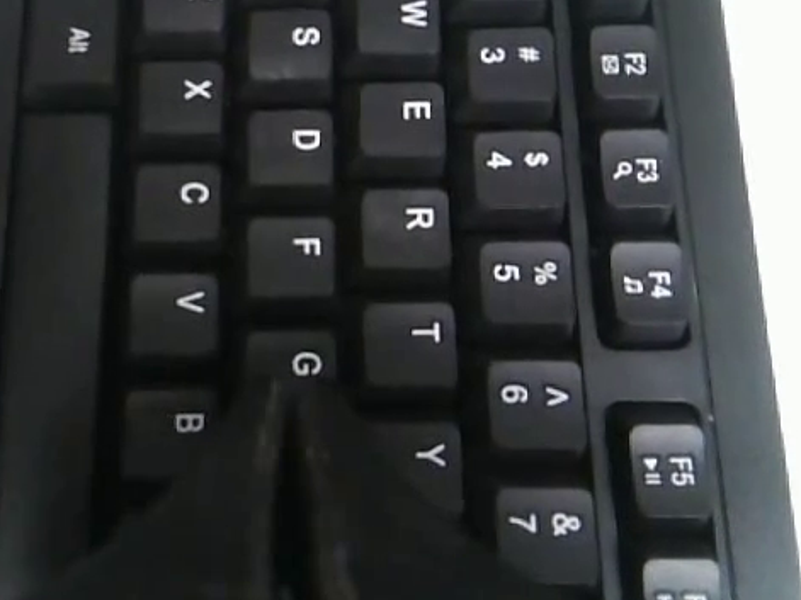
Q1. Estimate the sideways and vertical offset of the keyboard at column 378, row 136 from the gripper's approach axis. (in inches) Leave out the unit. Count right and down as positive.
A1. 0.6, -1.6

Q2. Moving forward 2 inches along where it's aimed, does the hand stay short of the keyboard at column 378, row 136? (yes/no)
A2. No

